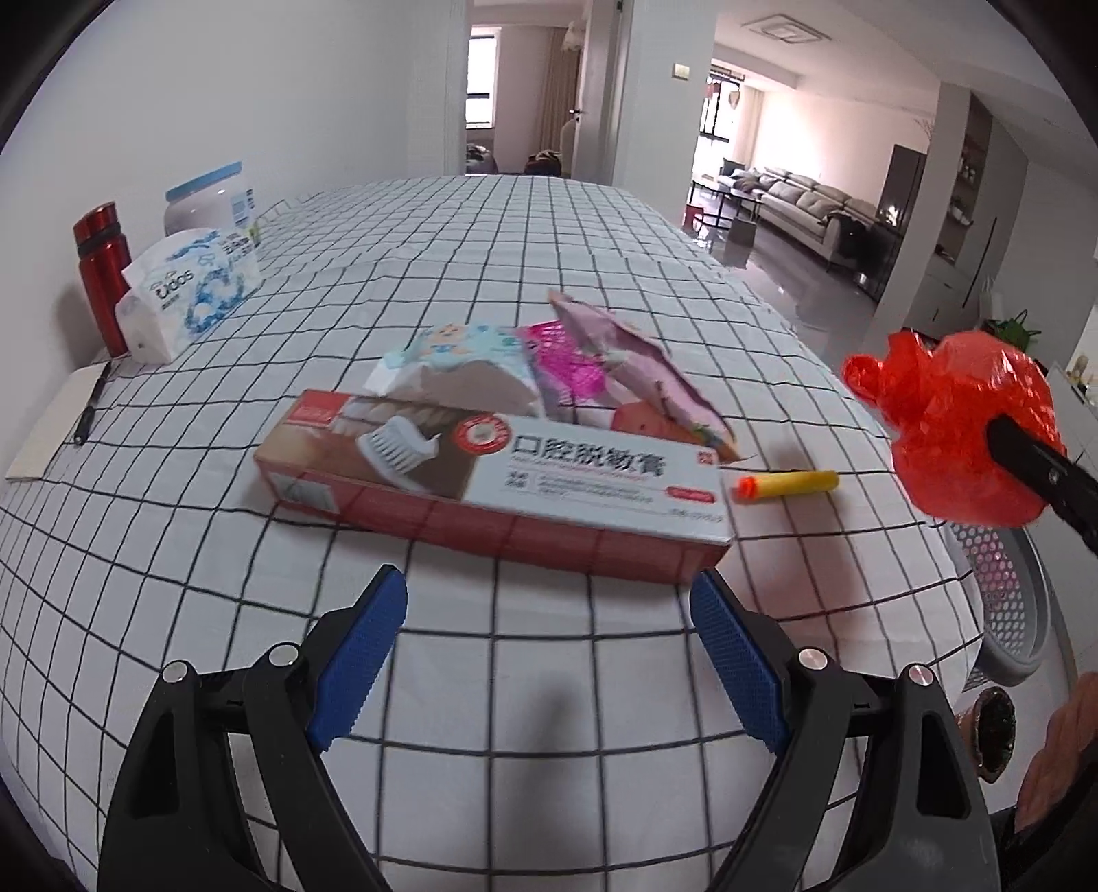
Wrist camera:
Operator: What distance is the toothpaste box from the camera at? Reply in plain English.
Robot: The depth is 16.0 centimeters.
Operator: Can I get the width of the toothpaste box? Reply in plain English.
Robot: I'd put it at 6.1 centimeters.
